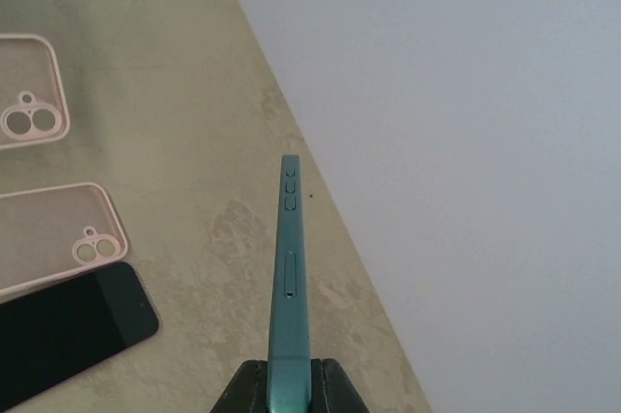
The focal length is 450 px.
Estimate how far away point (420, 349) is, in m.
0.59
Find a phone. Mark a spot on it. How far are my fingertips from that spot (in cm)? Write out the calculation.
Where the fingertips would meet: at (290, 384), depth ≈ 9.6 cm
Phone: at (9, 351), depth ≈ 30.8 cm
Forward = object depth − fingertip depth = 30.8 − 9.6 = 21.2 cm
Right of the fingertips ≈ -19.3 cm
Down from the fingertips ≈ 5.2 cm
Distance = √(forward² + right² + down²) = √(21.2² + (-19.3)² + 5.2²) = 29.1 cm
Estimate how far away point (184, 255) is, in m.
0.44
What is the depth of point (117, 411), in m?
0.34
